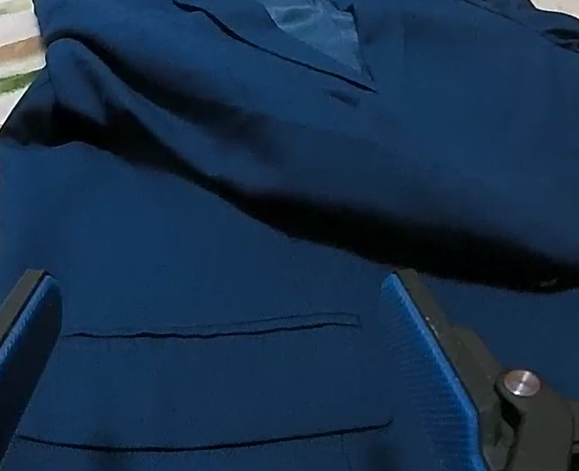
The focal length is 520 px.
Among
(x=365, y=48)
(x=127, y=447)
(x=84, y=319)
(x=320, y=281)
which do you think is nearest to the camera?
(x=127, y=447)

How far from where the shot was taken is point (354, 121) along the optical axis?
242mm

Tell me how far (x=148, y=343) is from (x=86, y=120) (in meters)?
0.13

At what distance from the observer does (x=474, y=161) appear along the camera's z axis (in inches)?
9.96

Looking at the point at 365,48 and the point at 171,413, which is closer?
the point at 171,413

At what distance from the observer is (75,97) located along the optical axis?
238 mm

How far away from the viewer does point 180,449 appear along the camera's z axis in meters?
0.14

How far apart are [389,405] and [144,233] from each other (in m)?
0.12

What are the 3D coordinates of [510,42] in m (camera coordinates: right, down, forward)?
(0.187, -0.150, 0.377)

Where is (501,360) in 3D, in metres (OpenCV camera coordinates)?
(0.081, 0.049, 0.182)

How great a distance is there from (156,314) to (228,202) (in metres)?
0.07

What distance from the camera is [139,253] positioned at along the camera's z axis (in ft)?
0.64

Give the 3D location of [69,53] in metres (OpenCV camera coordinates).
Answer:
(-0.116, -0.095, 0.242)

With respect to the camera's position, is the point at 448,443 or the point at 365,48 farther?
the point at 365,48

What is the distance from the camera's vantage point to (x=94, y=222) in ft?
0.67

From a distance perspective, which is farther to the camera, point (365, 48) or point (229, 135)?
point (365, 48)

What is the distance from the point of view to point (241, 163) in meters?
0.23

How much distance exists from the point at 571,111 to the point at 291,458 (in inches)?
12.05

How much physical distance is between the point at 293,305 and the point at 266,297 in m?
0.01

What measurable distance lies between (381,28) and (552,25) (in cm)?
17.5

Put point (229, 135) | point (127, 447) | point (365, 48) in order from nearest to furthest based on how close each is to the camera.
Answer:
point (127, 447) → point (229, 135) → point (365, 48)

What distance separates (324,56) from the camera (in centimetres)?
33.8

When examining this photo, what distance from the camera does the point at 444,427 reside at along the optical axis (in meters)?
0.08
